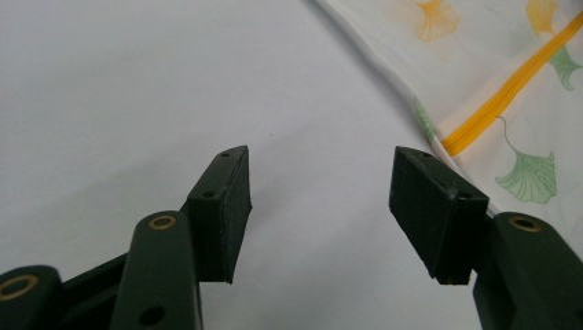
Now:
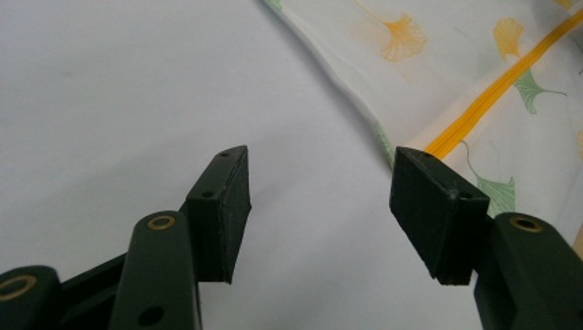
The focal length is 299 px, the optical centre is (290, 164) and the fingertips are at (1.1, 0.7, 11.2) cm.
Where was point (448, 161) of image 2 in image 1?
[485, 137]
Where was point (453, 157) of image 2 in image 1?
[490, 132]
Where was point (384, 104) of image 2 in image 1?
[421, 82]
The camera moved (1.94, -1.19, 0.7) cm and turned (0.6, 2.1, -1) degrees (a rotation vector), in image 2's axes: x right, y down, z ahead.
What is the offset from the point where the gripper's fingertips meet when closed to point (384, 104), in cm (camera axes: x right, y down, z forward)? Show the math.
Match in image 1: (421, 82)
Lens distortion: small
Corrected for the turn = (421, 82) rotated by (-0.6, -2.1, 1) degrees = (409, 89)
Shift in x = 409 − 384 = 25 px
Pixels from centre = 409 − 290 = 119 px
Depth = (focal length × move right − pixels from centre × move ahead) / shift = (299 × 1.94 − 119 × 0.7) / 25 = (580.06 − 83.3) / 25 = 496.76 / 25 = 19.9 cm
Right of the camera = (x − centre x) × depth / focal length = (384 − 290) × 19.9 / 299 = 6.3 cm
Down from the camera = (y − centre y) × depth / focal length = (104 − 164) × 19.9 / 299 = -4.0 cm
Offset = (right, down, depth) − fingertips = (6.3, -4.0, 19.9) − (1.1, 0.7, 11.2) = (5.2, -4.7, 8.7) cm
Between the fingers? no
